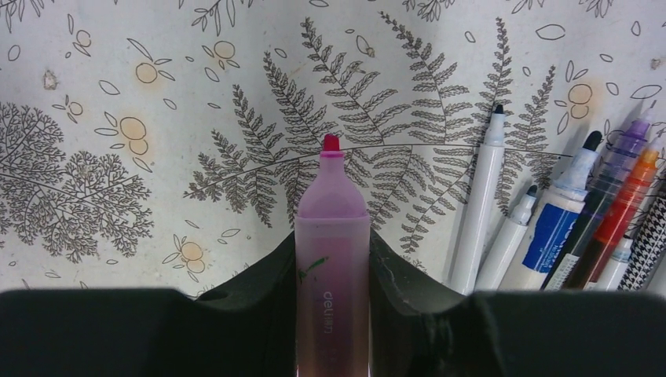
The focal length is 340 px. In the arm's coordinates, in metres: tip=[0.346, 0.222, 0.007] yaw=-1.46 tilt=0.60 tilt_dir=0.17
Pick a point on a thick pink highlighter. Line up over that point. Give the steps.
Thick pink highlighter: pixel (331, 236)
Going straight down, the gripper lands at: (334, 234)
Gap right in the image ≈ 0.002 m
Gap up in the image ≈ 0.015 m
Image right, in the arm's axes = (cos(yaw), sin(yaw)) = (cos(-1.46), sin(-1.46)) = (0.111, -0.994)
Image up, in the arm's axes = (-sin(yaw), cos(yaw)) = (0.994, 0.111)
Move = gap right * image right + gap up * image up = 0.002 * (0.111, -0.994) + 0.015 * (0.994, 0.111) = (0.015, 0.000) m
New position = tip + move = (0.346, 0.222) + (0.015, 0.000) = (0.361, 0.222) m
Length of the move = sqrt(0.015^2 + 0.000^2) = 0.015 m
Already lined up (within 0.02 m)? 0.015 < 0.02, so yes
